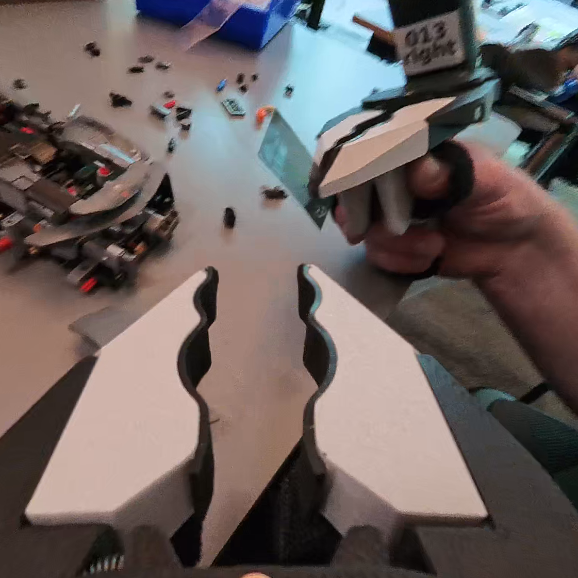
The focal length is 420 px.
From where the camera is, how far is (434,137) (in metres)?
0.214

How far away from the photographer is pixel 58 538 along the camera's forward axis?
2.17 inches

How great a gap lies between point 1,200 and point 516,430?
0.479m

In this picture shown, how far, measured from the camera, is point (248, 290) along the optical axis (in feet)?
0.909

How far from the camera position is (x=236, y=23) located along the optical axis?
1.881 feet

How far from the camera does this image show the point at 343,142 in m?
0.203

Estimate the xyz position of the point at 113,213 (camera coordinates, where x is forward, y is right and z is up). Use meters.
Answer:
(0.240, -0.105, 0.044)

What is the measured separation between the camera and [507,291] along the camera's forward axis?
0.319 m

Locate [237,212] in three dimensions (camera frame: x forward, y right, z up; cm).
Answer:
(33.4, -4.3, 6.0)

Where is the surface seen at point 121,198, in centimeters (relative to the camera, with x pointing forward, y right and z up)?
(23.8, -9.9, 5.2)

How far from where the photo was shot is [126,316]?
219 millimetres

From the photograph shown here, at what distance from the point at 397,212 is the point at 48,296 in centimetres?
20.1

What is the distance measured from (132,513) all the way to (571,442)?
48.8cm

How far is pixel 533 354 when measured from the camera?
341mm

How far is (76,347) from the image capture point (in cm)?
21.2
